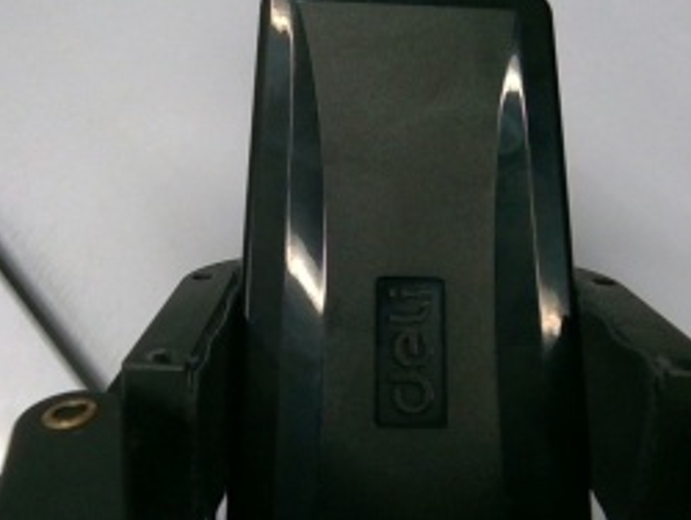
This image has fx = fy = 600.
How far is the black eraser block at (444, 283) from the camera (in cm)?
7.9
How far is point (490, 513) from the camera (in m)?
0.070
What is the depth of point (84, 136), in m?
0.197
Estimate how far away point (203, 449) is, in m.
0.064
